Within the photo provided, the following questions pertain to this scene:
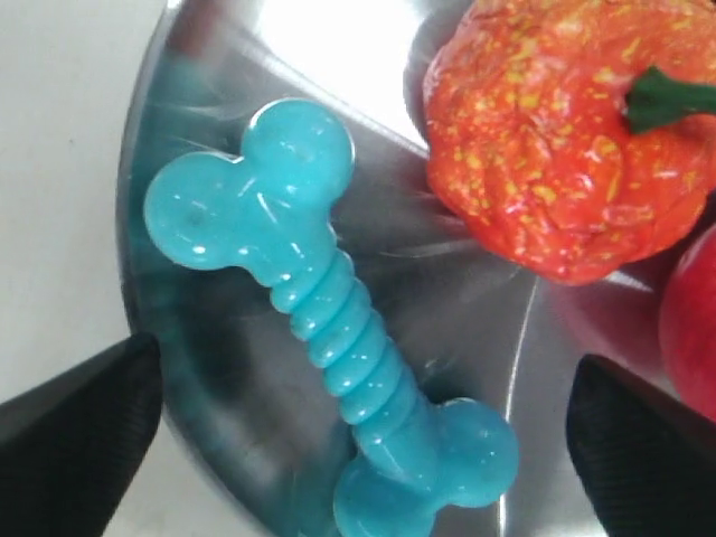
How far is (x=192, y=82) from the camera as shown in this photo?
0.155 metres

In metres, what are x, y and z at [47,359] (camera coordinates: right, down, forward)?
(-0.094, 0.035, 0.170)

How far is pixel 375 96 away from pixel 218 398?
0.341 feet

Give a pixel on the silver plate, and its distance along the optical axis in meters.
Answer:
(481,324), 0.183 meters

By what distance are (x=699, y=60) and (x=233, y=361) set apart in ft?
0.478

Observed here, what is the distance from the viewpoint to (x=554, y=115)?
12.4 centimetres

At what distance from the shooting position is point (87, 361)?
0.328ft

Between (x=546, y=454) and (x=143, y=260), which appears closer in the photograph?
(x=143, y=260)

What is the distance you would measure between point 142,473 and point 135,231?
8.2 cm

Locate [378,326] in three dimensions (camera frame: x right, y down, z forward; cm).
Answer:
(0.6, 2.3, 16.0)

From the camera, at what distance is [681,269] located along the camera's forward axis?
15.8 centimetres

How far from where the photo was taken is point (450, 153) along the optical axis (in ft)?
0.456

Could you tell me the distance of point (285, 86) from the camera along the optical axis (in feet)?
0.531

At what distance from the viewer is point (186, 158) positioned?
14.7 centimetres

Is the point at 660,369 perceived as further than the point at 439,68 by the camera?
Yes

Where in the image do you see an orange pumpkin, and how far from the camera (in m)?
(559, 147), 0.124 m

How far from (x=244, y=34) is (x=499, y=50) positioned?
0.239 ft

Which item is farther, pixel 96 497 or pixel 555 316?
pixel 555 316

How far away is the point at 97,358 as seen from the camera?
102mm

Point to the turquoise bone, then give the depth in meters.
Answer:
(337, 319), 0.153 meters
